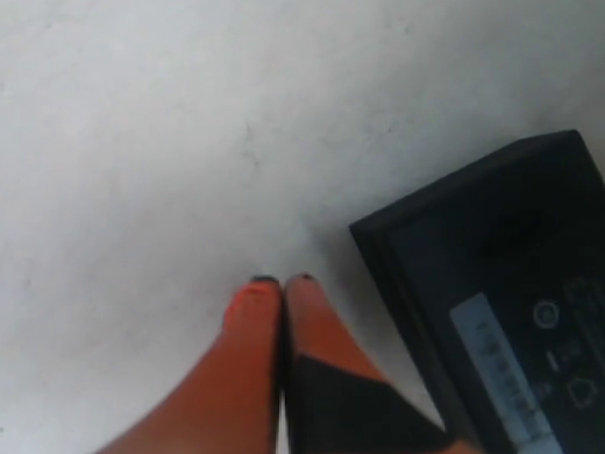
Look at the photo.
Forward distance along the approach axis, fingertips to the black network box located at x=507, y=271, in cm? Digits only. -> 1.0
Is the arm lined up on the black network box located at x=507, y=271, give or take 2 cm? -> no
